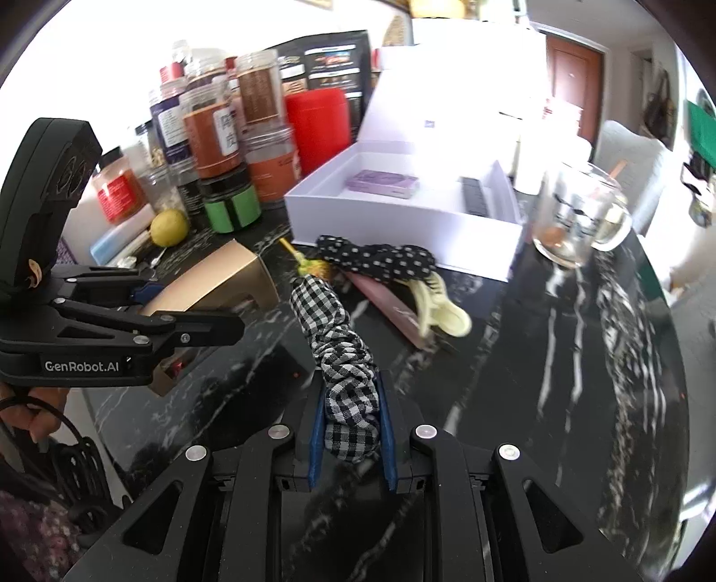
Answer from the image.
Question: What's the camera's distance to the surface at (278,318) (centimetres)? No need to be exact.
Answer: The depth is 22 cm.

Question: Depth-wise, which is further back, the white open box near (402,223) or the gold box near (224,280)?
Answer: The white open box is the more distant one.

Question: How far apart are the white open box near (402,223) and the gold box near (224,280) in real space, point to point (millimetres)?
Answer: 157 mm or so.

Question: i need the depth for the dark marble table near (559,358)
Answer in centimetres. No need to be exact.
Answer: The dark marble table near (559,358) sits about 16 cm away.

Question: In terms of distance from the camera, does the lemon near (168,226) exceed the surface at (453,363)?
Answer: Yep.

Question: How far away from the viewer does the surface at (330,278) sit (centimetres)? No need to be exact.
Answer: It's 24 cm away.

